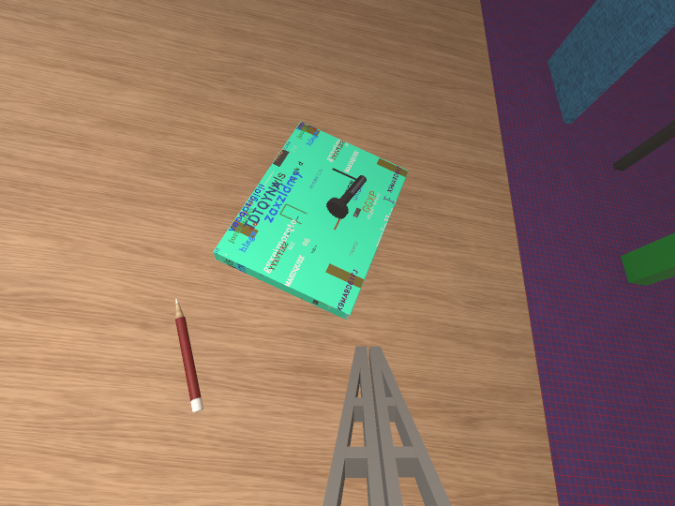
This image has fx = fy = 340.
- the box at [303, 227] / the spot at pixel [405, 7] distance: 49 cm.
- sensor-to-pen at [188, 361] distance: 29 cm.
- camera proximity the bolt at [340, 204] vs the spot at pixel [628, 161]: The bolt at [340, 204].
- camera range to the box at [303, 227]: 35 cm.
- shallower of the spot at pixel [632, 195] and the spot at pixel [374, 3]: The spot at pixel [374, 3].
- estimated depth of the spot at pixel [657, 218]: 176 cm.
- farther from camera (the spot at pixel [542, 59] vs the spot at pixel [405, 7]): The spot at pixel [542, 59].
